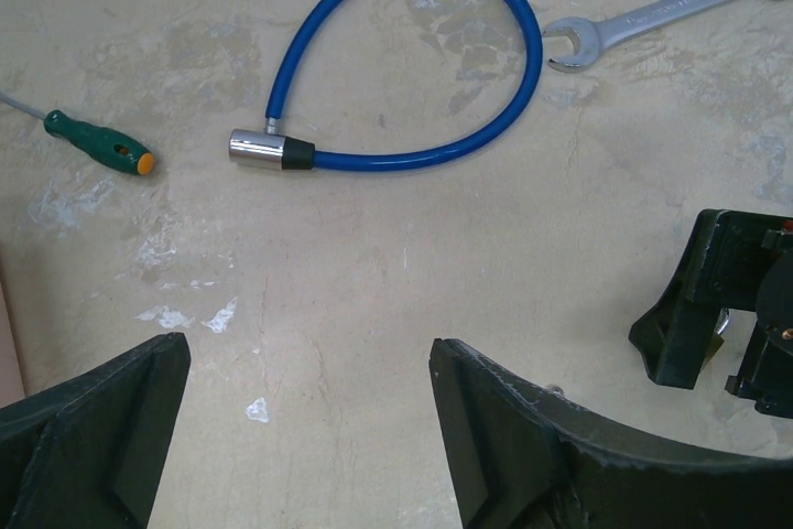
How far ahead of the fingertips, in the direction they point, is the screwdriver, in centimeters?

20.7

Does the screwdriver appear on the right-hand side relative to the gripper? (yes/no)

no

